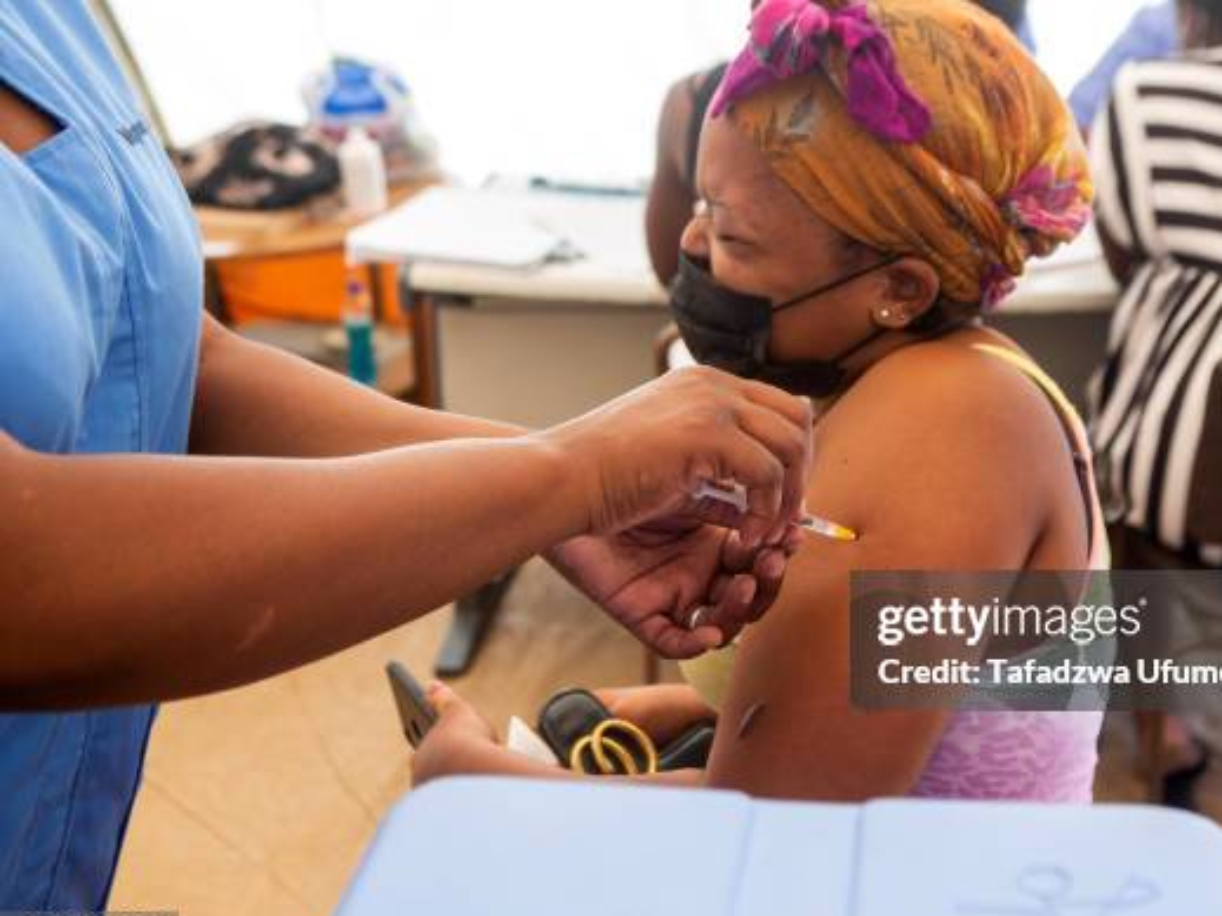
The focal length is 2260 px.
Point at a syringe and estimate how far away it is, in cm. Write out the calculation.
Location: (801, 521)
Endpoints: (700, 488), (858, 538)
Span in the image = √((858 − 700)² + (538 − 488)²) = 166 px
True span ≈ 9.7 cm
Distance from the camera = focal length × true span / span in the image = 2260 × 9.7 / 166 = 132.1 cm
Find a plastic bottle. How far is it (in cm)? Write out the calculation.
Location: (359, 328)
Endpoints: (354, 267), (366, 385)
Span in the image = √((366 − 354)² + (385 − 267)²) = 119 px
True span ≈ 15.4 cm
Distance from the camera = focal length × true span / span in the image = 2260 × 15.4 / 119 = 292.5 cm
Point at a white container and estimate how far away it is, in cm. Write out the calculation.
Location: (363, 175)
Endpoints: (356, 128), (368, 215)
Span in the image = √((368 − 356)² + (215 − 128)²) = 88 px
True span ≈ 11.8 cm
Distance from the camera = focal length × true span / span in the image = 2260 × 11.8 / 88 = 303.0 cm
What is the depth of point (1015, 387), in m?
1.528
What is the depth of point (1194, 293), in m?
2.270
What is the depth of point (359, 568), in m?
1.193
